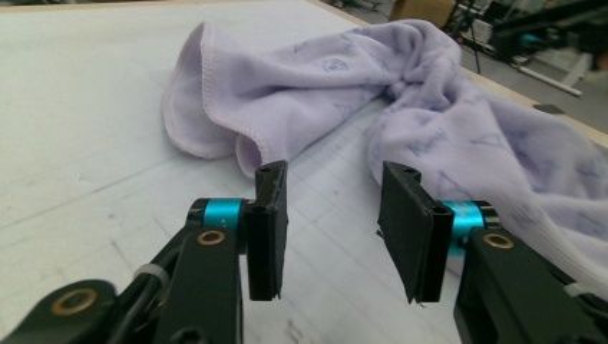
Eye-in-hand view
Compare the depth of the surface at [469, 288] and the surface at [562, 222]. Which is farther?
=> the surface at [562, 222]
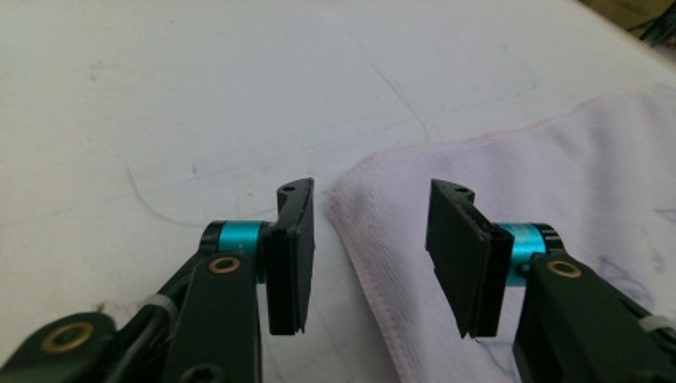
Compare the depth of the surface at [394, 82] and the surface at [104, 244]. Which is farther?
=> the surface at [394, 82]
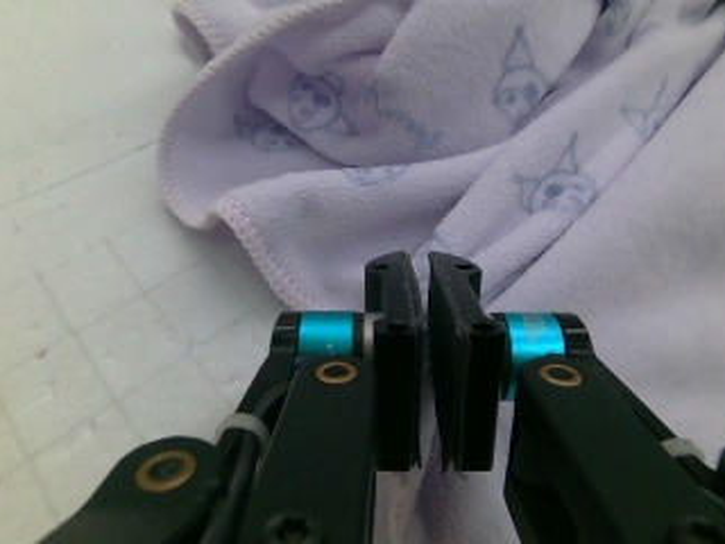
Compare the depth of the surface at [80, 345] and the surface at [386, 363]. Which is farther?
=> the surface at [80, 345]
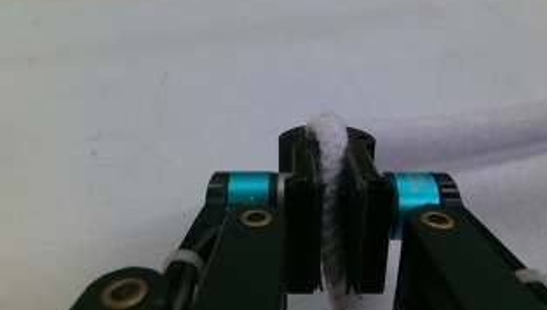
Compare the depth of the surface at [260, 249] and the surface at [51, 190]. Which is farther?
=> the surface at [51, 190]
